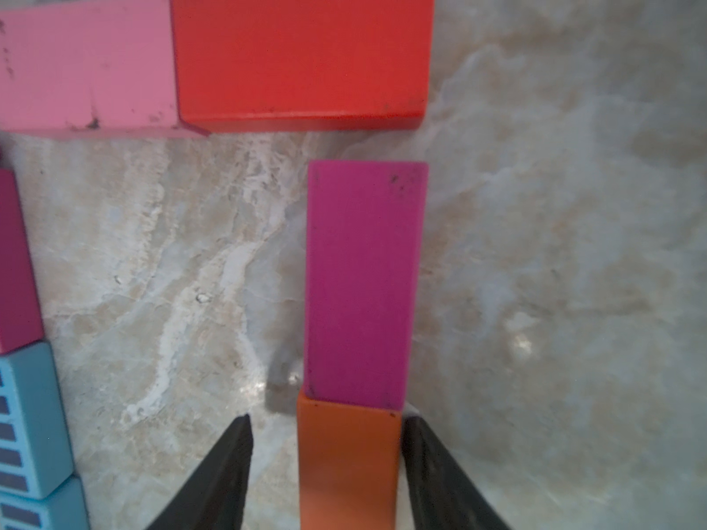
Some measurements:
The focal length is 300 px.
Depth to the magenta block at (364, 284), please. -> around 7.8 centimetres
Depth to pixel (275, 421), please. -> around 10.6 centimetres
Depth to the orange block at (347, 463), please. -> around 8.8 centimetres
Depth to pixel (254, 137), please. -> around 8.8 centimetres
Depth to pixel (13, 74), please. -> around 7.8 centimetres
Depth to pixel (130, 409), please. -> around 11.3 centimetres
